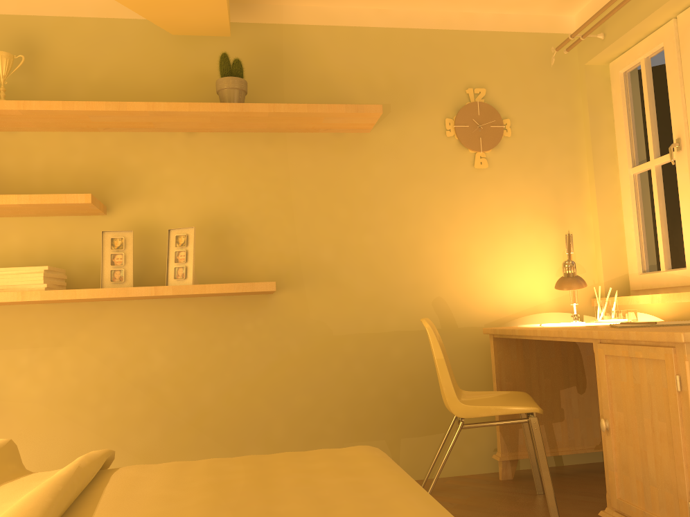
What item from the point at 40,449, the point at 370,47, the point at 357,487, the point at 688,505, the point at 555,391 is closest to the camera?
the point at 357,487

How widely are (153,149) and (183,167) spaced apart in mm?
161

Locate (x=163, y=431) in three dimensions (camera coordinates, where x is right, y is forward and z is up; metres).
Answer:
(-0.83, 2.82, -0.79)

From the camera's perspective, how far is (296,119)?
2864 millimetres

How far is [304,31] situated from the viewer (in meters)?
3.13

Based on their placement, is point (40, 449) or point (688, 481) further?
point (40, 449)

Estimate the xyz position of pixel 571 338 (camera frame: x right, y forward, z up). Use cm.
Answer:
(83, 225, -29)

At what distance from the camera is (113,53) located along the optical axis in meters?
2.96

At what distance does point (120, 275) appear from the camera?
106 inches

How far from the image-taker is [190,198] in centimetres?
295

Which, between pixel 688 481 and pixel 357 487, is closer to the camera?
pixel 357 487

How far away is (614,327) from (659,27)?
5.26ft

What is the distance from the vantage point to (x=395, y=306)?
3058mm

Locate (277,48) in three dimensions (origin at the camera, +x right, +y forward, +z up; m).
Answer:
(-0.34, 3.09, 1.06)

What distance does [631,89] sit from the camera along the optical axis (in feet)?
10.4

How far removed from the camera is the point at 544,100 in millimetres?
3311

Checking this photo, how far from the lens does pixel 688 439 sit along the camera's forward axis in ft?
5.45

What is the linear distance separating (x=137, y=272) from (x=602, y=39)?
2.59 metres

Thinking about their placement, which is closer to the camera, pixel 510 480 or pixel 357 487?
pixel 357 487

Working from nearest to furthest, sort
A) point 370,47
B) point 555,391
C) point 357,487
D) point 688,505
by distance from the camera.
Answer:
point 357,487
point 688,505
point 555,391
point 370,47

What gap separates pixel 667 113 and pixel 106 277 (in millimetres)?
2694

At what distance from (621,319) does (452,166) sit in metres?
1.10

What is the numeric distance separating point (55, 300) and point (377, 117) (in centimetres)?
163
